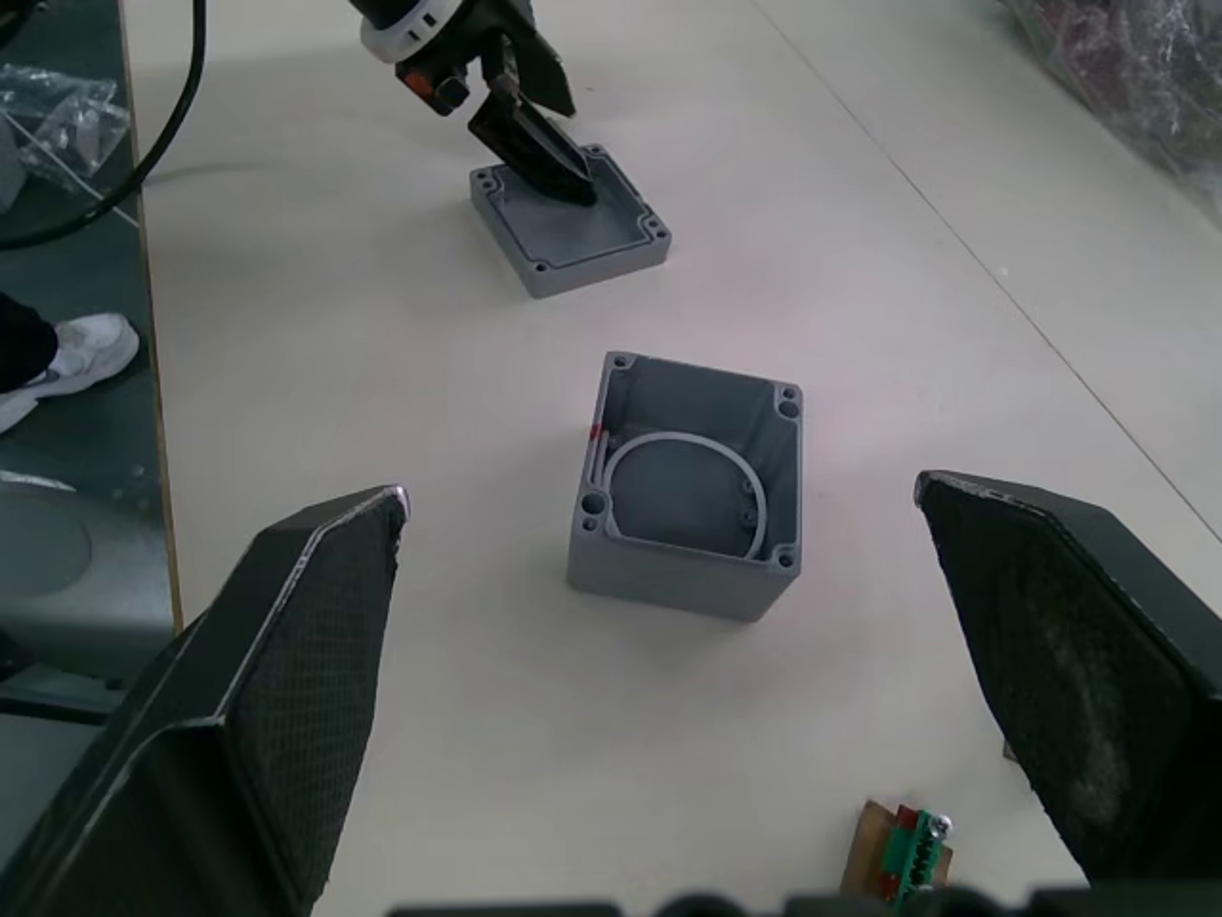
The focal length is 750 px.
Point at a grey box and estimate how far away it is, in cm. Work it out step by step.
Location: (669, 533)
Edge pixels: (674, 606), (719, 371)
Apparent size = √((719 - 674)² + (606 - 371)²) = 239 px
True size ≈ 8.0 cm
Depth = focal length × true size / apparent size = 750 × 8.0 / 239 = 25.1 cm
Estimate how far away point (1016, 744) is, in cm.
8.0
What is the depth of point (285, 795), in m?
0.07
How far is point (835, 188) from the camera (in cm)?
39.8
